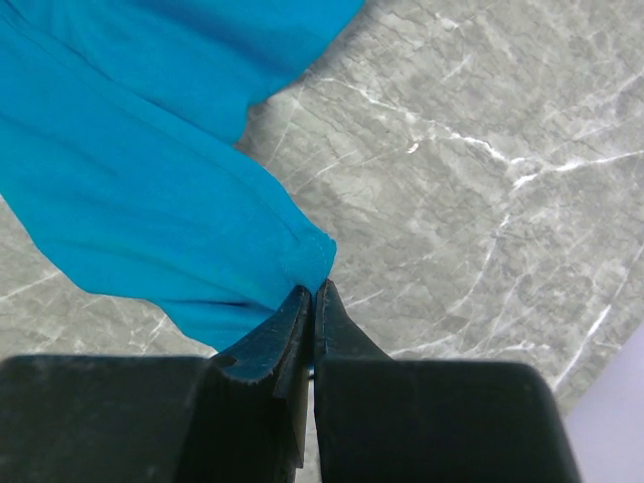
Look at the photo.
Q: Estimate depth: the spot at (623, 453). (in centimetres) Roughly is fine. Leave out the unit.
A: 31
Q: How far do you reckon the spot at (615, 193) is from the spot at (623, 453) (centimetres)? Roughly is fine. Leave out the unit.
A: 21
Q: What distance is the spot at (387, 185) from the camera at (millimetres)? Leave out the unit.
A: 265
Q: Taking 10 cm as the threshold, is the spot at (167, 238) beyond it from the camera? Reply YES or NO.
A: YES
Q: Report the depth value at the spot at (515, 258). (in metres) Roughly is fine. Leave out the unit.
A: 0.30
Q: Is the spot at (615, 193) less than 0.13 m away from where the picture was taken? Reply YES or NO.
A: NO
